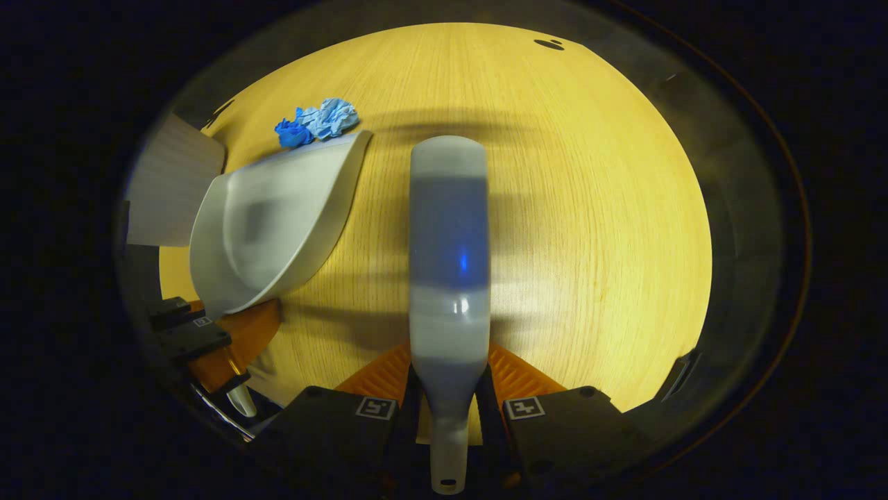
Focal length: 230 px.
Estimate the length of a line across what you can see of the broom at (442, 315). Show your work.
True span ≈ 3.6 cm
Edges: (409, 315), (489, 315)
Apparent span = 489 - 409 = 80 px
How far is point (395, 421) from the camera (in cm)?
6.3
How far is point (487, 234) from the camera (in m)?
0.10
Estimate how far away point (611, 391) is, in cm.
13.1
